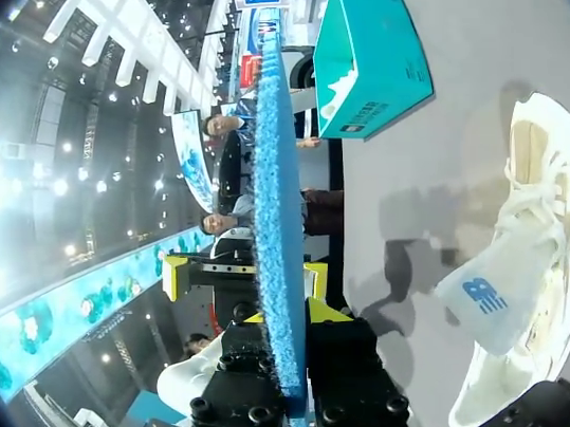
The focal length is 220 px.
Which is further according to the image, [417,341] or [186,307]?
[186,307]

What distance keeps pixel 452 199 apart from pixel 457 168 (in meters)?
0.047

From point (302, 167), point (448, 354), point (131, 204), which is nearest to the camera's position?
point (448, 354)

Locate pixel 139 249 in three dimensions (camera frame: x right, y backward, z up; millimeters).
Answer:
(-3844, -4931, -924)

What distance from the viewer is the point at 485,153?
0.605 feet

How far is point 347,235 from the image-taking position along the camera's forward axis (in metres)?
0.878

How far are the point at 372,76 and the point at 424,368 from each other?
1.679 ft

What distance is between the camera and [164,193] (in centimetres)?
599.7

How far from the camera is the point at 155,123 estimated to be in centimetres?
536.9

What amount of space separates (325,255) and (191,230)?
215.52 inches

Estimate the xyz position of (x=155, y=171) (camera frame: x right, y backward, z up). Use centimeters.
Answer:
(-370.5, -559.3, 120.3)

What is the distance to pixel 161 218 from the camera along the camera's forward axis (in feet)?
19.309

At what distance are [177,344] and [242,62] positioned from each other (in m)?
9.019

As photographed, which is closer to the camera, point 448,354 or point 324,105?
point 448,354

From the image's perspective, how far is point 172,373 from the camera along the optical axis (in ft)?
1.147

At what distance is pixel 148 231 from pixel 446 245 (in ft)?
21.464

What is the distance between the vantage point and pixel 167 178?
605.4 cm

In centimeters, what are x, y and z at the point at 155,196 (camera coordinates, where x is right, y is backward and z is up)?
(-369.6, -565.1, 51.2)

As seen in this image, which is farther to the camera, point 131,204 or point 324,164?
point 131,204

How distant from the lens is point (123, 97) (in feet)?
13.227

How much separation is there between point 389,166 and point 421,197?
0.149 m

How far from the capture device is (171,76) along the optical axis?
553.7cm

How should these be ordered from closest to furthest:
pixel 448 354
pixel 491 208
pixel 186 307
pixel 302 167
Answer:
pixel 491 208, pixel 448 354, pixel 302 167, pixel 186 307
